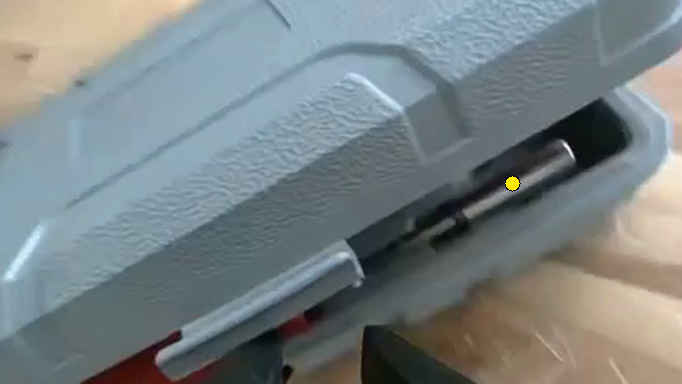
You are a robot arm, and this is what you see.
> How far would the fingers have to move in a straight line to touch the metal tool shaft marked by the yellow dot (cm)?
6.3 centimetres.
